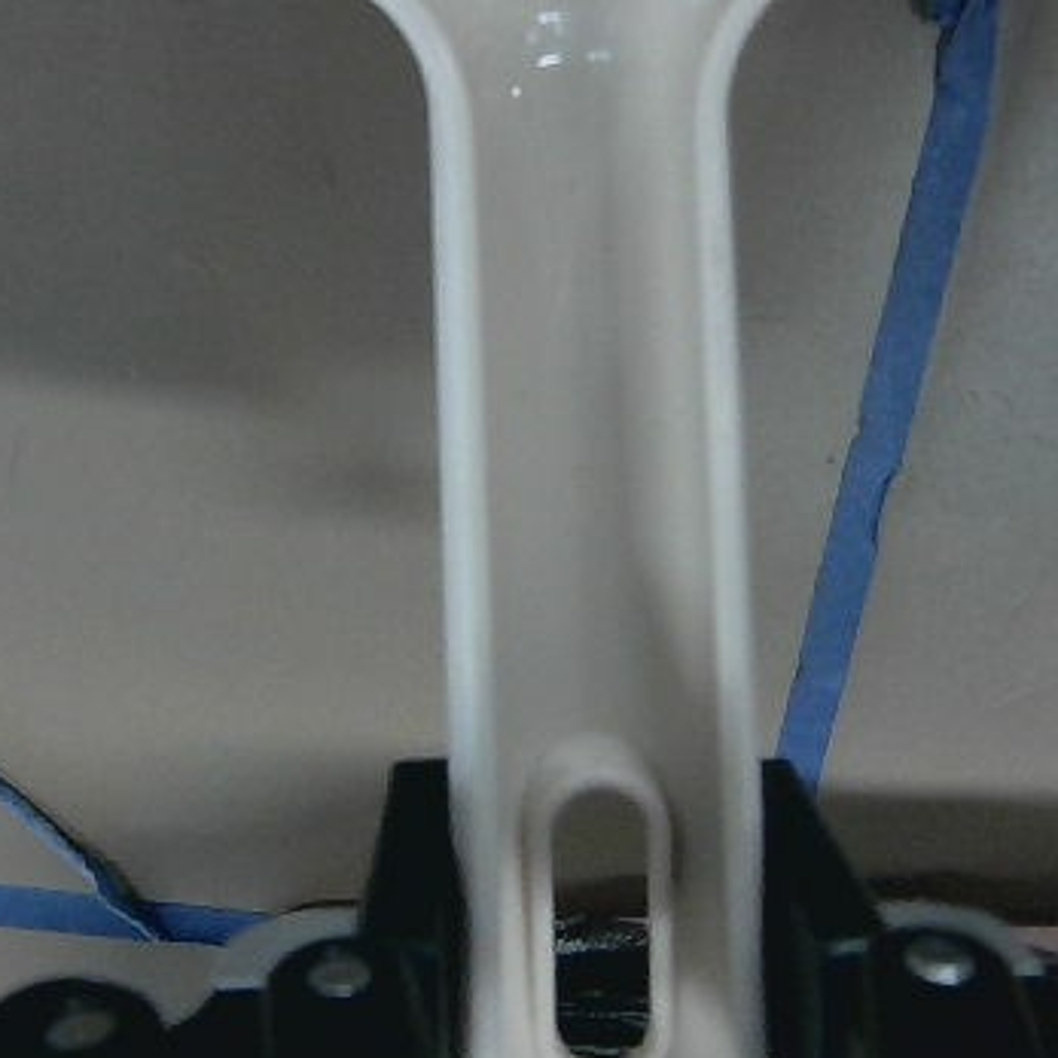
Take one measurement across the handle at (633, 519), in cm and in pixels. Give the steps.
Actual span ≈ 3.2 cm
Edges: (447, 523), (743, 517)
Apparent span = √((743 - 447)² + (523 - 517)²) = 296 px
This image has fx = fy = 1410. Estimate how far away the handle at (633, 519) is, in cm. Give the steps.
Depth = focal length · actual span / apparent span = 1410 · 3.2 / 296 = 15.2 cm
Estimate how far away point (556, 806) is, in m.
0.145
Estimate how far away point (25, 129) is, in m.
0.232
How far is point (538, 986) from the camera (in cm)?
11.0
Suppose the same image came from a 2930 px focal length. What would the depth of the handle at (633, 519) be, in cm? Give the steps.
Depth = focal length · actual span / apparent span = 2930 · 3.2 / 296 = 31.7 cm
